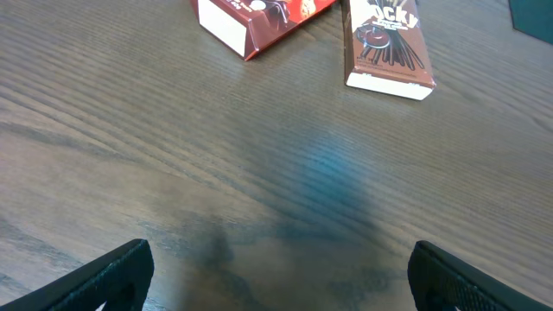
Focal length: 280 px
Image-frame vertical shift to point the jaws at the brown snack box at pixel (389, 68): Up
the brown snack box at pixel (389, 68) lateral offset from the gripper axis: 9.5cm right
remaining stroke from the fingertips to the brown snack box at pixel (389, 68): 17.7cm
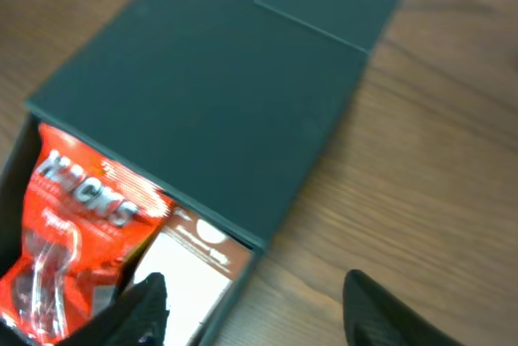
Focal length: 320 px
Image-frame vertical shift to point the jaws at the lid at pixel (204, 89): Up
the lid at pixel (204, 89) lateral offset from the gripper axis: 3.6cm left
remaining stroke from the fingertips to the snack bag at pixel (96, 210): 12.8cm
